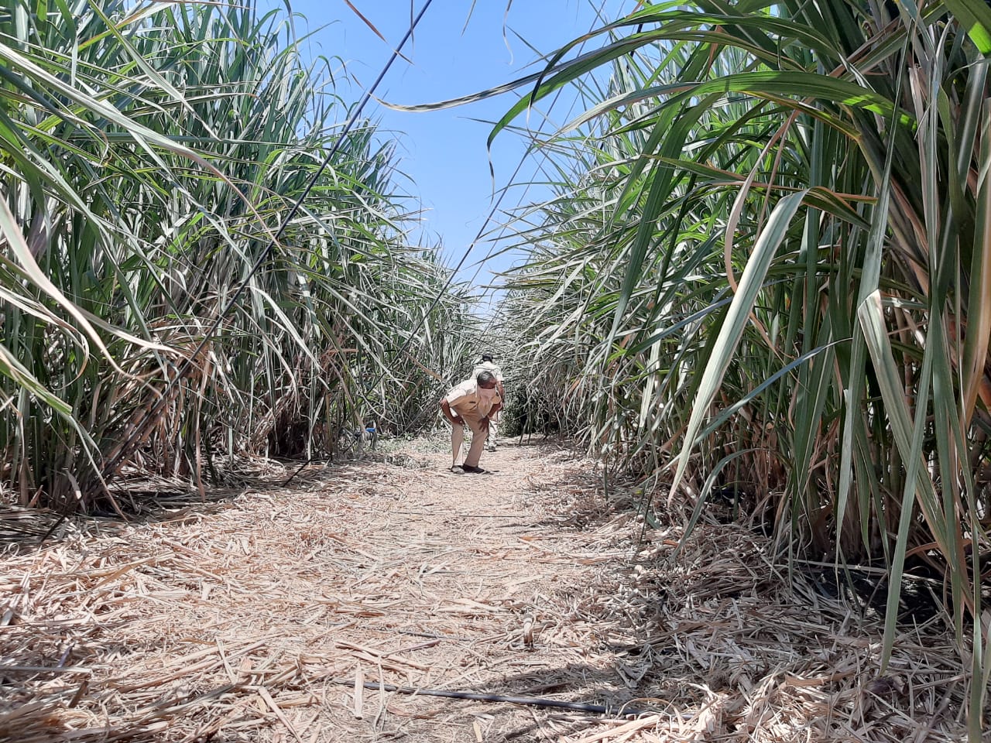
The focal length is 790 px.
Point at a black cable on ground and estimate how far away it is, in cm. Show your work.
Position in the image: (502, 696)
Edge pixels: (338, 682), (644, 711)
Apparent size = √((644 − 338)² + (711 − 682)²) = 307 px
Actual size ≈ 110.3 cm
Distance = focal length × actual size ÷ apparent size = 790 × 110.3 ÷ 307 = 283.8 cm
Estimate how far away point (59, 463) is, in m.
4.014
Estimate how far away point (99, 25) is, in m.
4.145
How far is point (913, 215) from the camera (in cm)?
235.1
